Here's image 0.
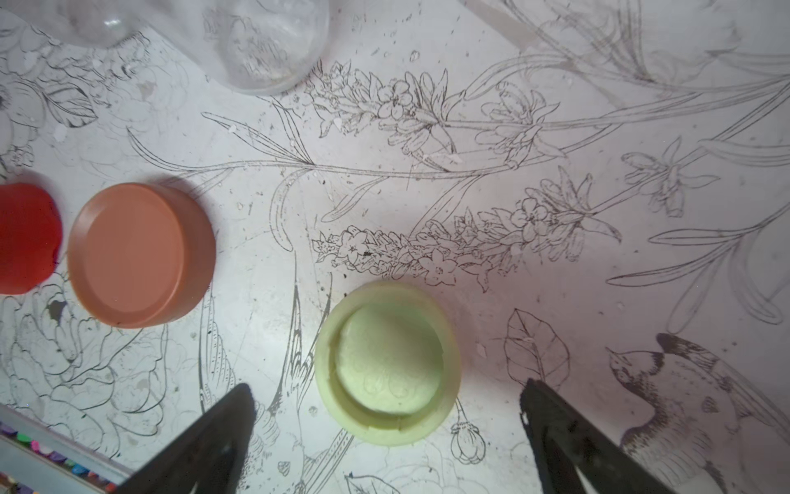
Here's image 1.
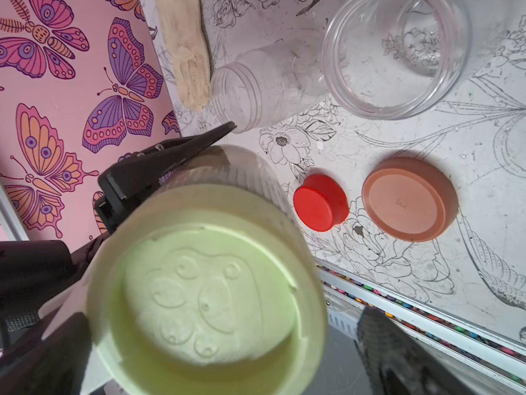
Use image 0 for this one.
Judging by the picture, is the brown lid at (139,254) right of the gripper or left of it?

Left

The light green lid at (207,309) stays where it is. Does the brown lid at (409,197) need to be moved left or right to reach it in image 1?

Left

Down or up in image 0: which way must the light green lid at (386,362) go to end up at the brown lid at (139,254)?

Up

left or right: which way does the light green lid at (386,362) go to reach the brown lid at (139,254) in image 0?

Left

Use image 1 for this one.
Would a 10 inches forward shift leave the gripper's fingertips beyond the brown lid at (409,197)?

Yes

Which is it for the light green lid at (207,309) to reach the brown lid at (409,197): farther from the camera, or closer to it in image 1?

Farther

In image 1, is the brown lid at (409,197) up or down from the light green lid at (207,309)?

Up

